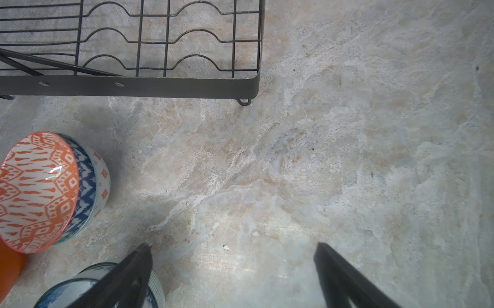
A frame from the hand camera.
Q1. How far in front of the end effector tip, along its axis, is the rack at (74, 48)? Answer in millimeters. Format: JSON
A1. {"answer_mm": 241}

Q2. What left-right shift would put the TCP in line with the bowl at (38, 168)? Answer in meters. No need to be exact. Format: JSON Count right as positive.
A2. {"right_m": -0.20}

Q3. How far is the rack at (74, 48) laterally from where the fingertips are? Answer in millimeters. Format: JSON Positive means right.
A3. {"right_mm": -251}

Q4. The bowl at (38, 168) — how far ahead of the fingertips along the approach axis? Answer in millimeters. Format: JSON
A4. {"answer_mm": 84}

